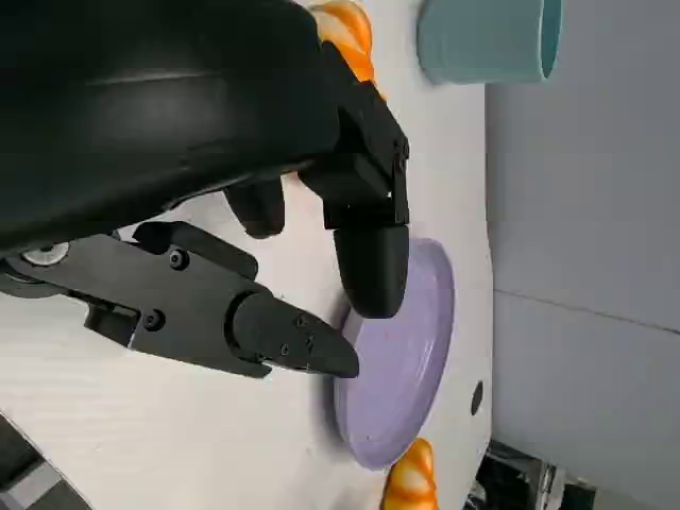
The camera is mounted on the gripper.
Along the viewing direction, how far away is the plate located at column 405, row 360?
0.392 m
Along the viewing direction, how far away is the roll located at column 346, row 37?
0.208 m
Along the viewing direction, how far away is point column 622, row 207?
0.455 m
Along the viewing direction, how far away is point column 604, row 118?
0.416 m
